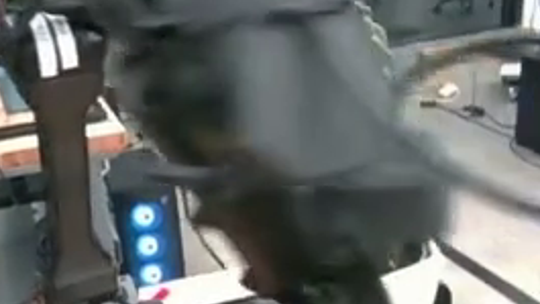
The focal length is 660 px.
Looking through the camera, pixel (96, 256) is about 65.0 centimetres away.
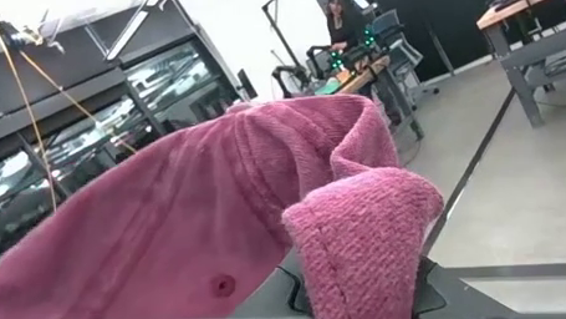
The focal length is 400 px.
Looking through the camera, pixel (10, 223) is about 431.4 centimetres away.
